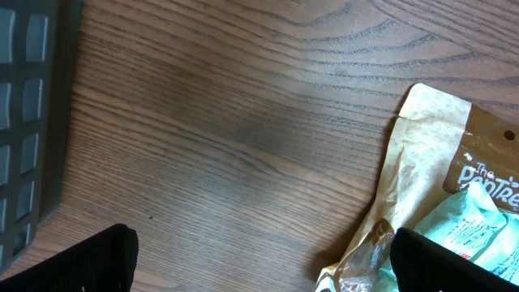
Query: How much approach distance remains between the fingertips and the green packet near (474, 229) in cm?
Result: ~5.0 centimeters
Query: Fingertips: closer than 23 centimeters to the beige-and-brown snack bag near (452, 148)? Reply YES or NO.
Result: YES
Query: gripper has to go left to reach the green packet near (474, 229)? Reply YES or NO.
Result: NO
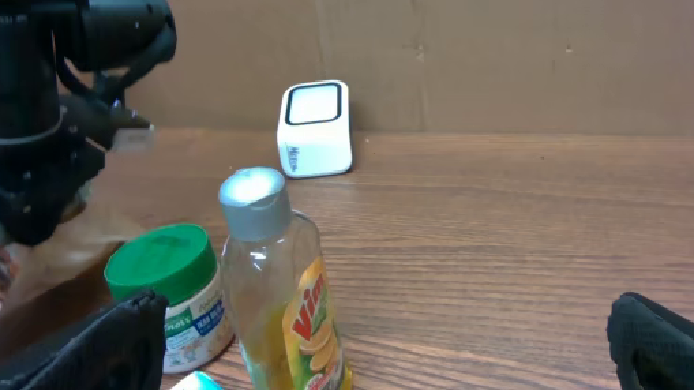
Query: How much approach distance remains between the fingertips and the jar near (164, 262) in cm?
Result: ~16.0 centimeters
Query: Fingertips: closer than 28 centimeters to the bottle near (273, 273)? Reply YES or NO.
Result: YES
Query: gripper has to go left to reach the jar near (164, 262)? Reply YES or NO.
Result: YES
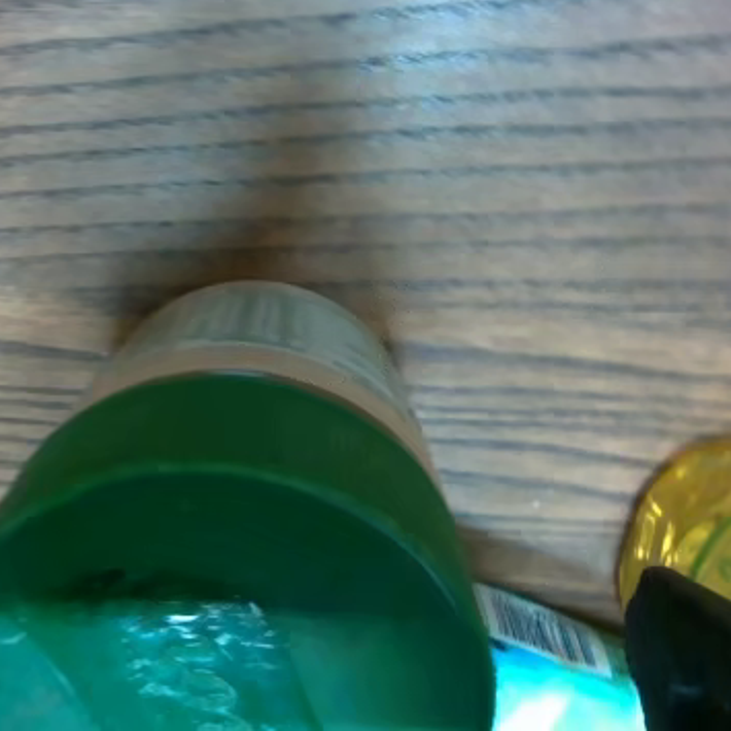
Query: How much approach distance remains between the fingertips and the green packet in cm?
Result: ~3.2 centimeters
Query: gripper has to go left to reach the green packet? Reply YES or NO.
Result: NO
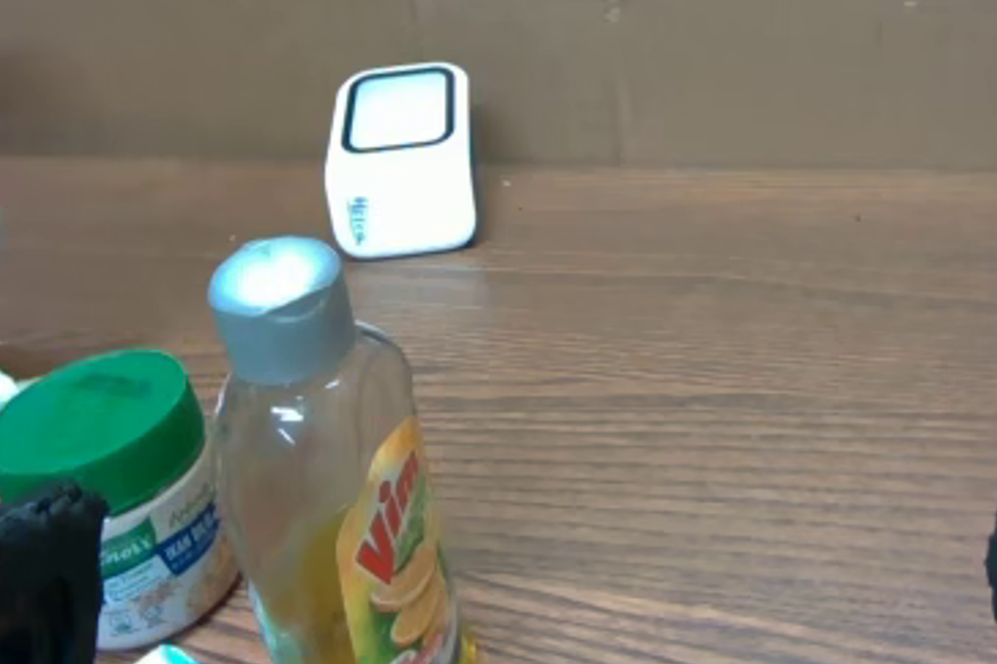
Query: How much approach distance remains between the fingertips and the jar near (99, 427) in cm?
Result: ~16.0 centimeters
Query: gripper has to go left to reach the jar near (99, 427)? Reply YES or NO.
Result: YES
